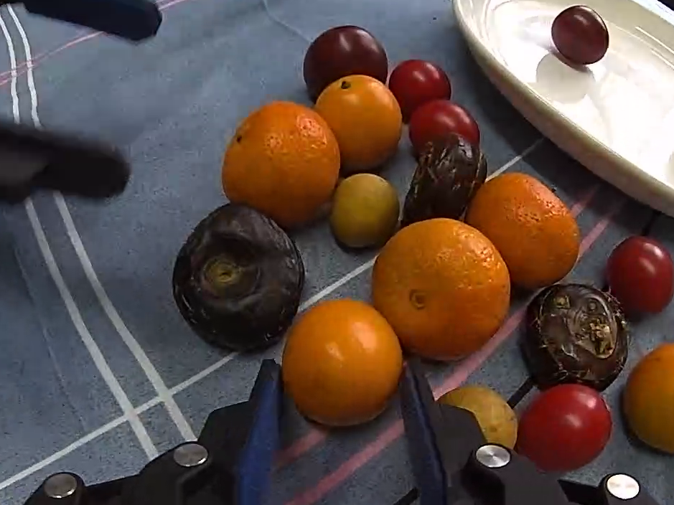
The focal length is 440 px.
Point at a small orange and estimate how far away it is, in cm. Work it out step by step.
Location: (342, 361)
Opposite edges: (334, 299), (350, 427)
Apparent span = √((350 − 334)² + (427 − 299)²) = 129 px
Physical span ≈ 3.6 cm
Distance from the camera = focal length × physical span ÷ apparent span = 440 × 3.6 ÷ 129 = 12.3 cm
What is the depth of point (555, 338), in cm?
13.1
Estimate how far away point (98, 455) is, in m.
0.11
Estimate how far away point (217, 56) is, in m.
0.23
